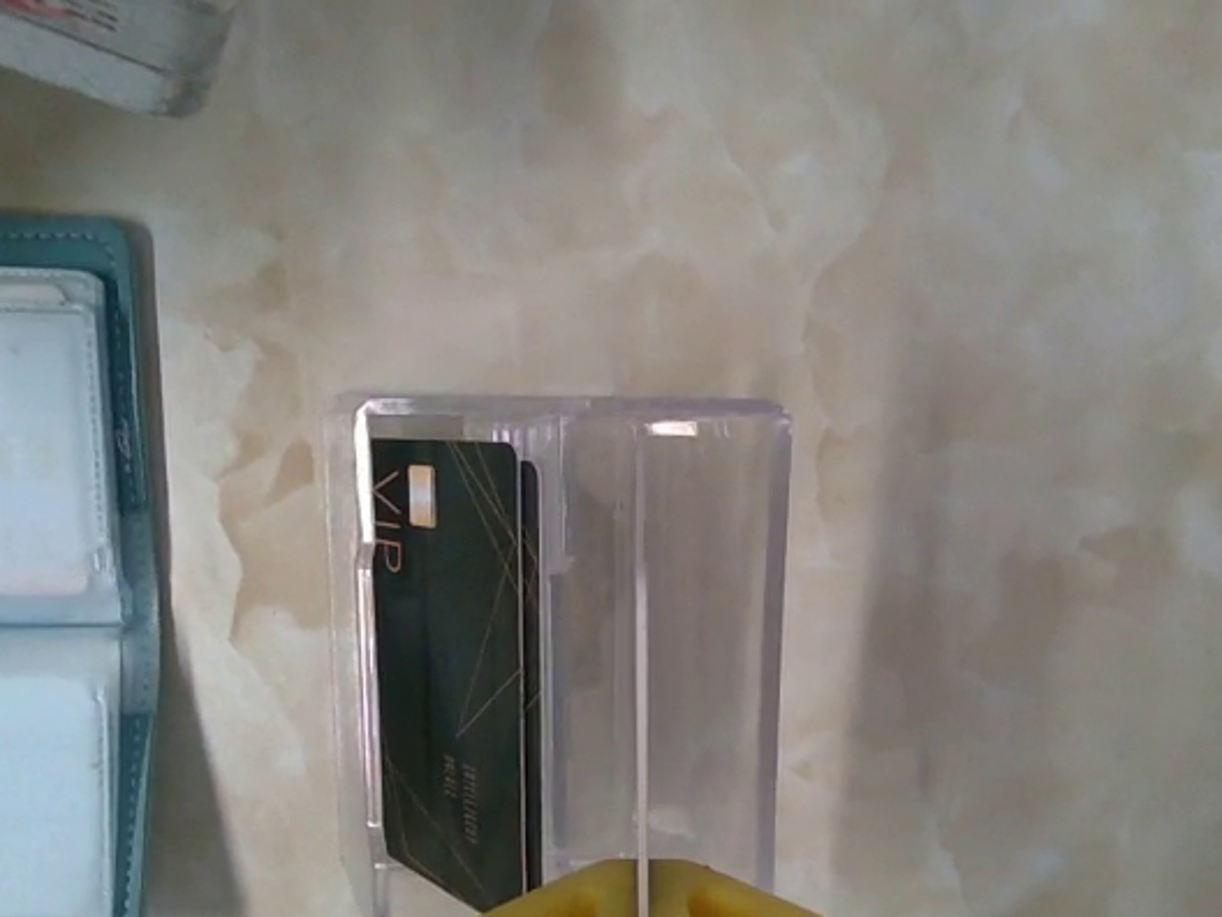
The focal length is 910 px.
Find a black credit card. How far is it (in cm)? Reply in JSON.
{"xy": [452, 499], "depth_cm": 15.6}
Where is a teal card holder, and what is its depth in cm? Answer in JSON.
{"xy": [31, 631], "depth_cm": 18.1}
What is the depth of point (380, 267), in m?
0.185
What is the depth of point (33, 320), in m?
0.175
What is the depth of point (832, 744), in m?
0.207
